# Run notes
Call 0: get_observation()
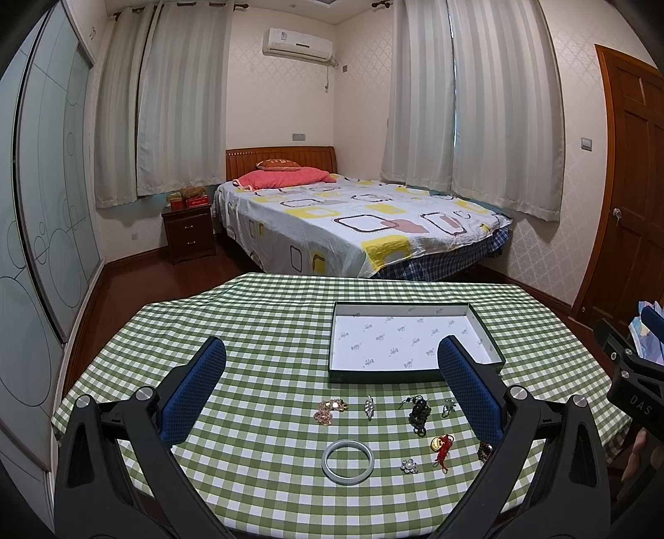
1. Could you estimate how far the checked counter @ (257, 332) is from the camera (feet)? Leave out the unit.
1.7
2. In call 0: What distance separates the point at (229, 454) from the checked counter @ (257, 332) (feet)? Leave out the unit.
0.9
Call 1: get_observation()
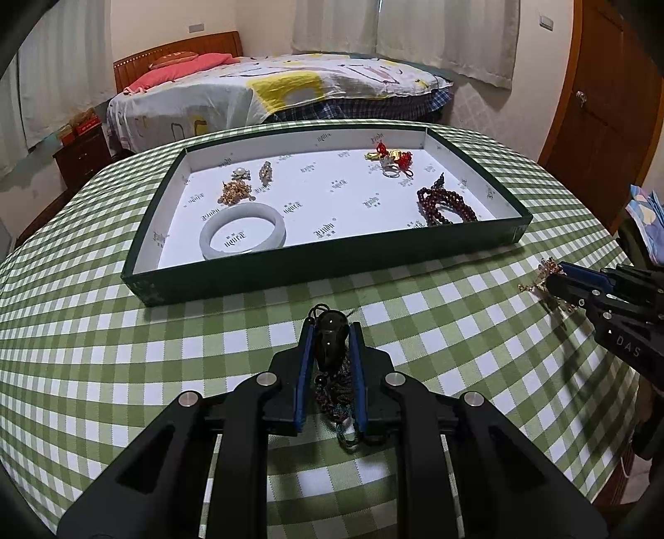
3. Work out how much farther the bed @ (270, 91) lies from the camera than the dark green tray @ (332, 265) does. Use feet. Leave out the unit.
0.9
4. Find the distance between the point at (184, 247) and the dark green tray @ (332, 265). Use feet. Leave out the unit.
0.4
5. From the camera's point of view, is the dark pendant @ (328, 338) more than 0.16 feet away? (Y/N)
Y
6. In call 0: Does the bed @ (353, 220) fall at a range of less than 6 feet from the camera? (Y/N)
Y
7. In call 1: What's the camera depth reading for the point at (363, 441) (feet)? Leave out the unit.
0.3
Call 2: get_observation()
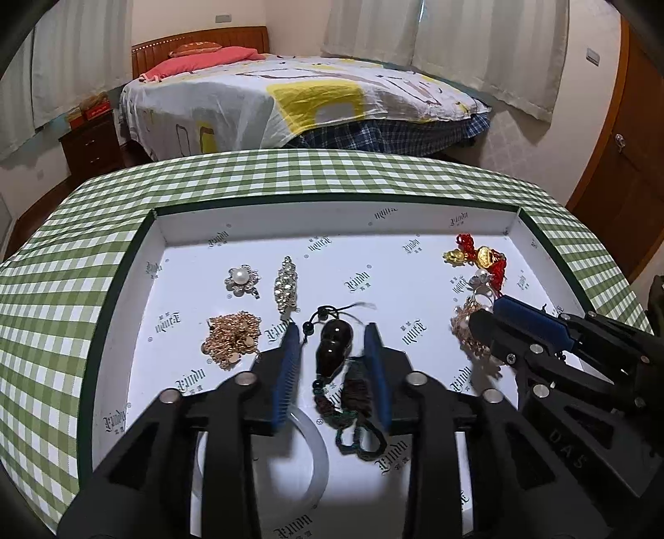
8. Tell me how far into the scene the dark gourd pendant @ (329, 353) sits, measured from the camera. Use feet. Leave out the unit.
0.4
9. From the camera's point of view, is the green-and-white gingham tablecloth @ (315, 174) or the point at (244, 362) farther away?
green-and-white gingham tablecloth @ (315, 174)
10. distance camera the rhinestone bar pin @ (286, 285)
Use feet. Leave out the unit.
0.5
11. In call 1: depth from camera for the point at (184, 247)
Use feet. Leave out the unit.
0.6
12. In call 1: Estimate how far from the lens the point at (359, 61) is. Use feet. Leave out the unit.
3.6
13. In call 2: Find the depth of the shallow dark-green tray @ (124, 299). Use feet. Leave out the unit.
0.4
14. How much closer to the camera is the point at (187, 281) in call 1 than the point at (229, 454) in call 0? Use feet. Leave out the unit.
0.4
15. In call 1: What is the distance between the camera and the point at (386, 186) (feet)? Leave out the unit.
0.8
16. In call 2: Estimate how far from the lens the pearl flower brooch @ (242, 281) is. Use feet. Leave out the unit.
0.5
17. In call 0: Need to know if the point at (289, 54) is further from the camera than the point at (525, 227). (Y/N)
Y
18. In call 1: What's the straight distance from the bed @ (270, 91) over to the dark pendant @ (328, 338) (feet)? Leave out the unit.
1.8
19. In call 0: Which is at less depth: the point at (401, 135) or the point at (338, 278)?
point at (338, 278)
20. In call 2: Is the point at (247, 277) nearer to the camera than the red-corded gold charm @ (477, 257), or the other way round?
point at (247, 277)
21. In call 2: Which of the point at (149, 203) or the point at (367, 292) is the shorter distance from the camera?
point at (367, 292)
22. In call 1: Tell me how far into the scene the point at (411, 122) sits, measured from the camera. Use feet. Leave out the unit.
1.6
